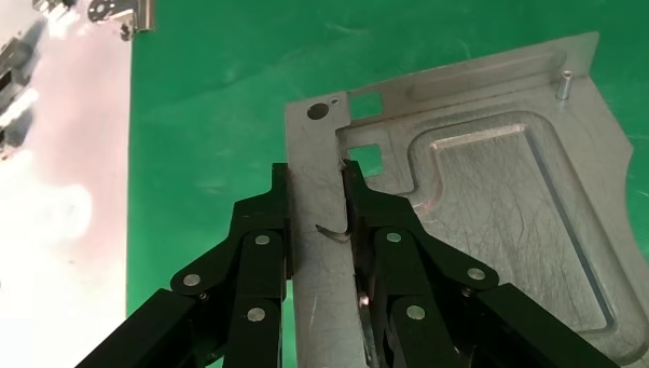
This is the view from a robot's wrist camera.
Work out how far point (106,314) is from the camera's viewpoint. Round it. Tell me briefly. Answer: Looking through the camera, point (106,314) is about 43cm away.
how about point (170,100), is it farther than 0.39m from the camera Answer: no
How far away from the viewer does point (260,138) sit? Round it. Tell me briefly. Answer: Looking through the camera, point (260,138) is about 27cm away.
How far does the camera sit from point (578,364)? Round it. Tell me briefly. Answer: Point (578,364) appears at a camera distance of 9cm.
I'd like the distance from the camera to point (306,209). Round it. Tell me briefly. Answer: The camera sees point (306,209) at a depth of 16cm.
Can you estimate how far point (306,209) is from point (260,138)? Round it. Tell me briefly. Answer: The actual distance between point (260,138) and point (306,209) is close to 12cm.
